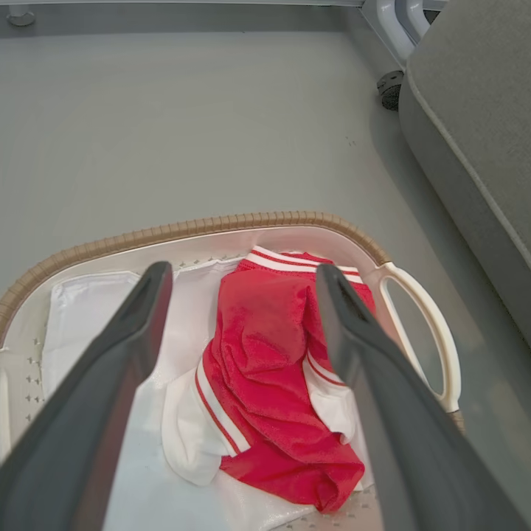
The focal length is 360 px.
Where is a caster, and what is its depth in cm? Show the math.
Pixel: (385, 80)
Edges: (385, 108), (392, 72)
Span in pixels = sqrt((392 - 385)^2 + (108 - 72)^2) = 37 px
True span: about 5.7 cm
Distance from the camera = focal length * true span / span in pixels = 360 * 5.7 / 37 = 55.5 cm
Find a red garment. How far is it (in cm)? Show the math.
Pixel: (290, 458)
Edges: (251, 253), (292, 501)
Span in pixels = sqrt((292 - 251)^2 + (501 - 253)^2) = 251 px
True span: about 19.6 cm
Distance from the camera = focal length * true span / span in pixels = 360 * 19.6 / 251 = 28.1 cm
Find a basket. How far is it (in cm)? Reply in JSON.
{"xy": [189, 242], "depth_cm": 27.8}
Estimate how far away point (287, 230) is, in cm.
29.8
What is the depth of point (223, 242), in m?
0.294
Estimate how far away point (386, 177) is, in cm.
54.1
